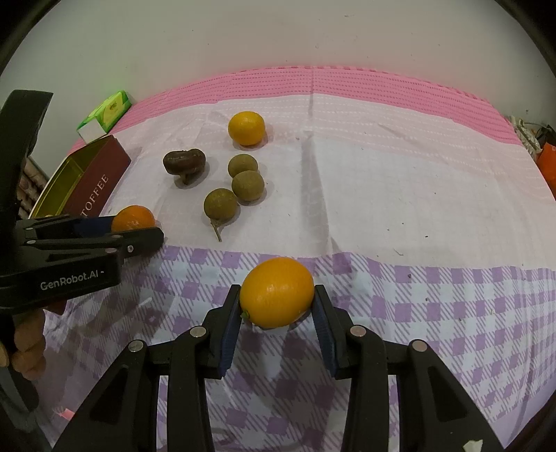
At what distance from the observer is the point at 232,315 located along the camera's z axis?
91mm

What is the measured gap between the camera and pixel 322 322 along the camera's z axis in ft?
0.291

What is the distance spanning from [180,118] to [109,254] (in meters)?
0.280

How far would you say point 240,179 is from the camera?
0.514 ft

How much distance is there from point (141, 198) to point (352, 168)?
21.2 cm

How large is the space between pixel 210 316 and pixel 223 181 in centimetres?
13.0

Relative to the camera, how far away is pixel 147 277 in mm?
146

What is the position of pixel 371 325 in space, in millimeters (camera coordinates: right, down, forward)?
(57, 54, 112)

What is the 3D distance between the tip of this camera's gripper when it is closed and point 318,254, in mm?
36

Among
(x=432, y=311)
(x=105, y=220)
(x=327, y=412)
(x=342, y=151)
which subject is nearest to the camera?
(x=327, y=412)

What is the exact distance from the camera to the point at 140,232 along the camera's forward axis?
0.133m

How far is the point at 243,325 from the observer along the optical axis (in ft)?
0.403

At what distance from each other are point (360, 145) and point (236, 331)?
195 millimetres

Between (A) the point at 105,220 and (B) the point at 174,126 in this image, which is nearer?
(A) the point at 105,220

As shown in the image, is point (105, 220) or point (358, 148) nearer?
point (105, 220)

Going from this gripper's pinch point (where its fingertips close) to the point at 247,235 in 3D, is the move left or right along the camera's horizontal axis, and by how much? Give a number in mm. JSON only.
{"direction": "left", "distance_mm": 22}

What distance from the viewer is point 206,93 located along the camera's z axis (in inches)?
12.23

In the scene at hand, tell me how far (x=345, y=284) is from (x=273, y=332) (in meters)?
0.051

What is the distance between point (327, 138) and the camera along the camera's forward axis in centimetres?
19.7

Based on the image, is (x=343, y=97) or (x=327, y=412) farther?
(x=343, y=97)

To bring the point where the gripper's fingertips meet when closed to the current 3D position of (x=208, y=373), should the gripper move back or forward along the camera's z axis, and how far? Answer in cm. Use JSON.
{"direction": "back", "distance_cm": 6.5}

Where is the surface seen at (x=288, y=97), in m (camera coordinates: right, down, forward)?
(0.016, -0.194, 0.256)

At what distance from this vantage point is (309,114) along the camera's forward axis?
0.225 meters

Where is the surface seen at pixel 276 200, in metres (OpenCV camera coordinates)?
(0.000, -0.028, 0.166)

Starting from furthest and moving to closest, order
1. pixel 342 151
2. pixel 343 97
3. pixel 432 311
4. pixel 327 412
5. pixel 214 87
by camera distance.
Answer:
pixel 214 87 → pixel 343 97 → pixel 342 151 → pixel 432 311 → pixel 327 412

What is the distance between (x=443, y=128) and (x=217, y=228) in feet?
1.038

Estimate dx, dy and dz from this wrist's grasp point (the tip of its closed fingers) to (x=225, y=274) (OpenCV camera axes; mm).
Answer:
(-36, -10, 12)
